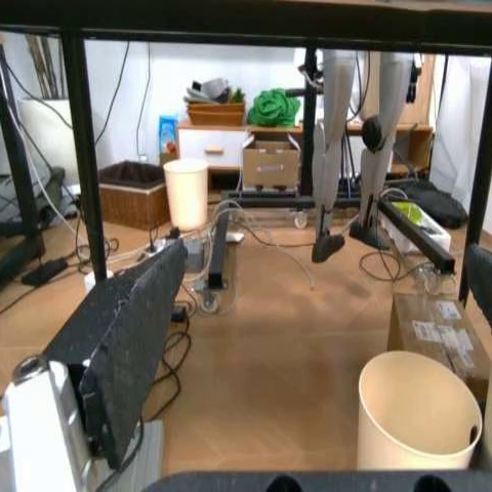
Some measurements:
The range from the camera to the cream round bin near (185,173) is 1.76 meters.
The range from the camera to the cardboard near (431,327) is 0.90 meters.
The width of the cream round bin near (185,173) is 0.21 meters.
